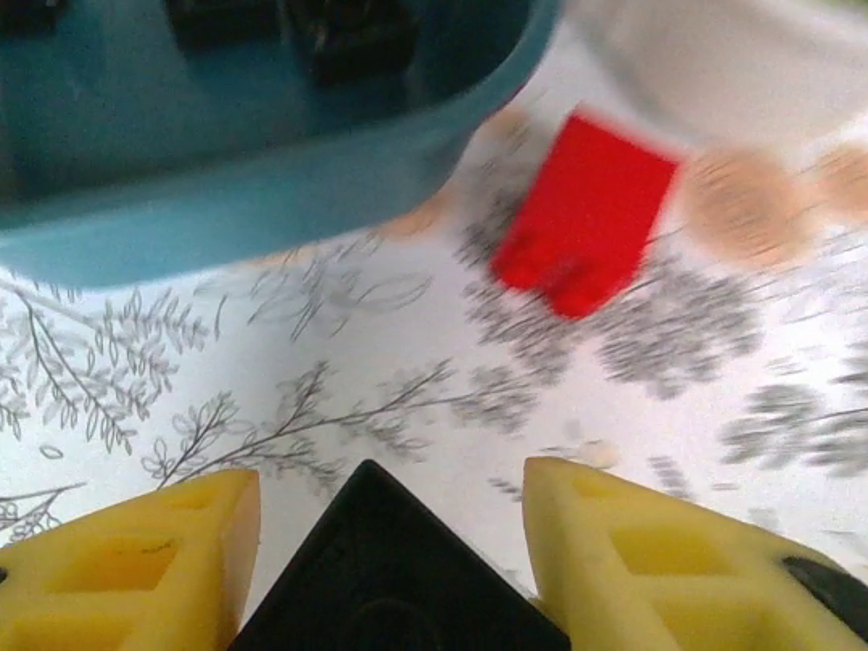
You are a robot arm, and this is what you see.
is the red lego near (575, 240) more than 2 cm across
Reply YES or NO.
YES
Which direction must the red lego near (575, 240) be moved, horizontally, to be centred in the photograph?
left
